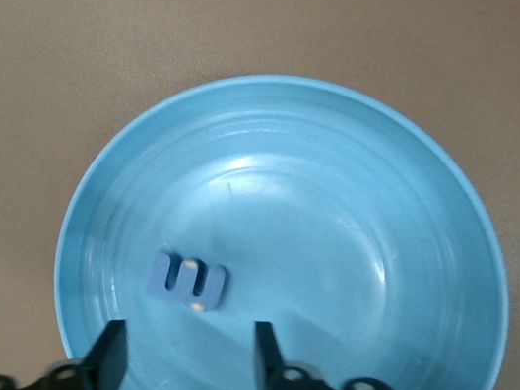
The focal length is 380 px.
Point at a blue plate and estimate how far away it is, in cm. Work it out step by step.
Pixel: (338, 217)
Opposite edges: (55, 259), (502, 259)
Span in pixels = 502 - 55 = 447 px
Physical span: about 19.3 cm
Depth = focal length * physical span / span in pixels = 380 * 19.3 / 447 = 16.4 cm
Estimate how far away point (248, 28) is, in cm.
18.3
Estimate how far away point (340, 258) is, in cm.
17.9
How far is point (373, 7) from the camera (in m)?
0.17
